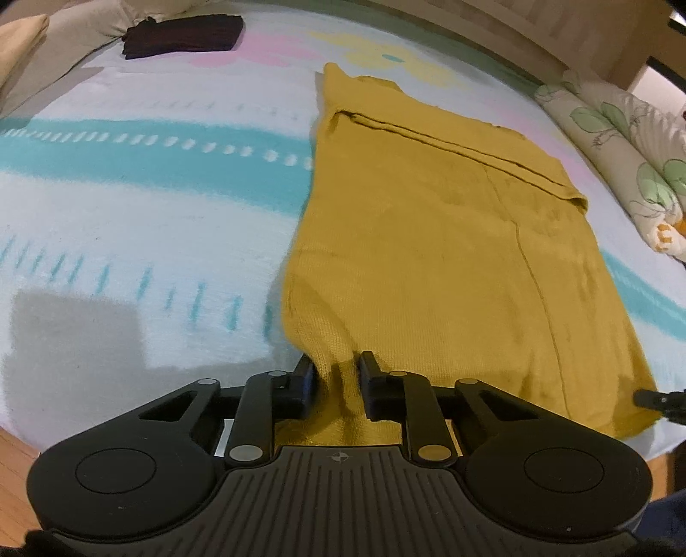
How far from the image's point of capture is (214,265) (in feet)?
0.550

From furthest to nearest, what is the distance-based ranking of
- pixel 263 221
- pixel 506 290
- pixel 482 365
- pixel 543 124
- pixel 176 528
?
pixel 543 124 → pixel 506 290 → pixel 263 221 → pixel 482 365 → pixel 176 528

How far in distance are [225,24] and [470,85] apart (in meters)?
0.527

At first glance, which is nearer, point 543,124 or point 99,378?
point 99,378

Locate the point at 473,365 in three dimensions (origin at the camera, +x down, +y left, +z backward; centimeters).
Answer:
(4.4, -7.6, -16.9)

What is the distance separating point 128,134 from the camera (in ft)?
0.689

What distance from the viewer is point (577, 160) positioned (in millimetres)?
537

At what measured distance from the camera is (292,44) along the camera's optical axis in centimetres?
43.0

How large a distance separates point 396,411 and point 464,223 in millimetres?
196

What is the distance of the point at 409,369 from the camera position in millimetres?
156

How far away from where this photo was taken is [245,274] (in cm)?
17.0

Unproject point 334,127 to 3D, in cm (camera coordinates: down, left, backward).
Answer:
(-15.3, 0.5, -27.8)

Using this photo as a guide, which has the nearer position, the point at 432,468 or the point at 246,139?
the point at 432,468

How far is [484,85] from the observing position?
614 millimetres

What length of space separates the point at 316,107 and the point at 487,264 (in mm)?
234

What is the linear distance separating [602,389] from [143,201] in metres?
0.381

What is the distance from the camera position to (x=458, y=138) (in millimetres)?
344

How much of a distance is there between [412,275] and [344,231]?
5.1 cm

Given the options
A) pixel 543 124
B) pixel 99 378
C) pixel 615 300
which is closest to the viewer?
pixel 99 378

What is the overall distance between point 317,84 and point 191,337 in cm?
34.4

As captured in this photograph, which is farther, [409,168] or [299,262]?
[409,168]

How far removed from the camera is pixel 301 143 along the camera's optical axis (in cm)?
25.3

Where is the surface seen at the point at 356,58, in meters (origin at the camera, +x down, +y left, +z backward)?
(-0.398, -0.028, -0.453)
